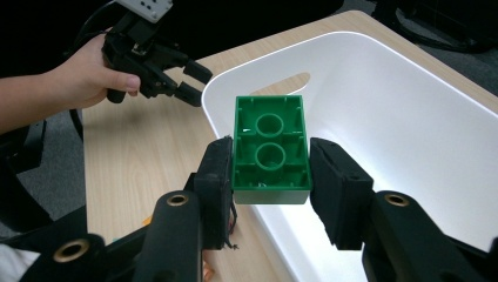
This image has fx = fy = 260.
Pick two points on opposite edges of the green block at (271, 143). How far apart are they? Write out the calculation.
Physical span ≈ 4.7 cm
Edge pixels: (271, 95), (271, 203)
Span in pixels = 203 − 95 = 108 px
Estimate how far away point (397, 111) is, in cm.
25.4
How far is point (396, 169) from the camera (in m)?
0.285
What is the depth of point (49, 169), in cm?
114.1
